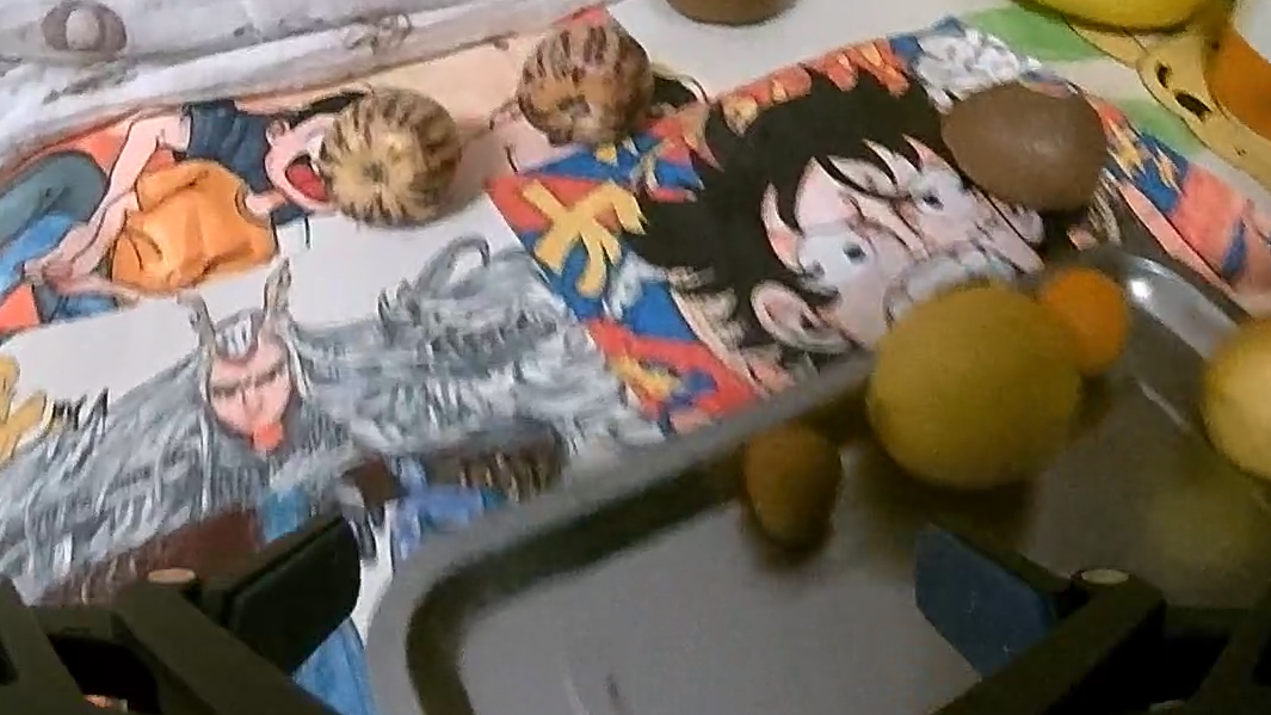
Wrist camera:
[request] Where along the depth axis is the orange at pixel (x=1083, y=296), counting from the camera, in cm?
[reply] About 25.8 cm from the camera.
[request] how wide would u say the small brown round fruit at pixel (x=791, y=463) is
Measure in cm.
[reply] It measures about 2.6 cm.
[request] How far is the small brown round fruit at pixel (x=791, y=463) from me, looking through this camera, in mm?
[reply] Around 229 mm.
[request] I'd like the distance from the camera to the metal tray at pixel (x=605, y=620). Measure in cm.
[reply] Close to 21.7 cm.
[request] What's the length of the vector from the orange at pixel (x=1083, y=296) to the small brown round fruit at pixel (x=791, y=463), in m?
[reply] That's roughly 0.115 m.
